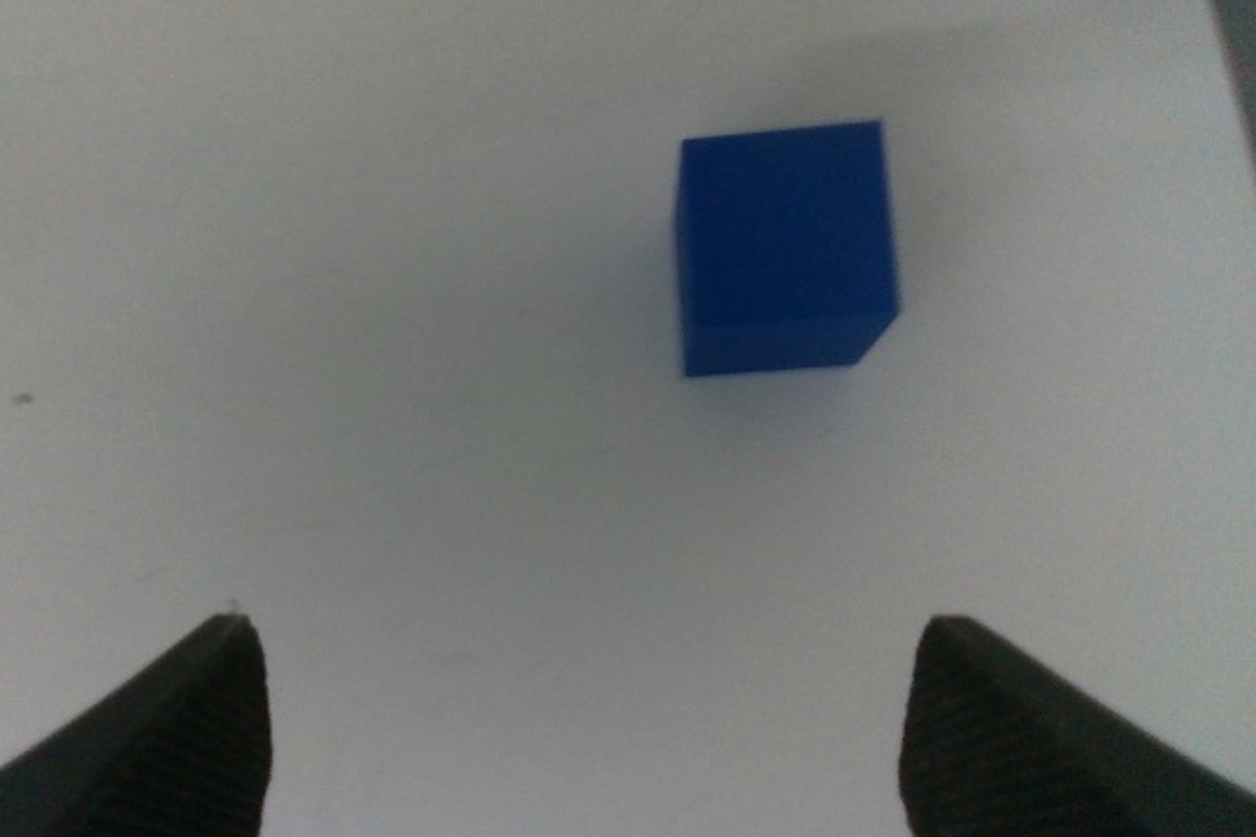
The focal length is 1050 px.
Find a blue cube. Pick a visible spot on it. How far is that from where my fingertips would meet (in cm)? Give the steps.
Where the fingertips would meet: at (587, 696), depth: about 11.9 cm
Blue cube: at (785, 249), depth: about 25.5 cm
Forward = object depth - fingertip depth = 25.5 - 11.9 = 13.6 cm
Right of the fingertips: about 5.5 cm
Down from the fingertips: about -7.2 cm
Total distance = sqrt(forward^2 + right^2 + down^2) = sqrt(13.6^2 + 5.5^2 + (-7.2)^2) = 16.3 cm
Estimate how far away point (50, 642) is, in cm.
31.0
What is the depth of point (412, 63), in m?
0.336
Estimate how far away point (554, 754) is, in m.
0.296
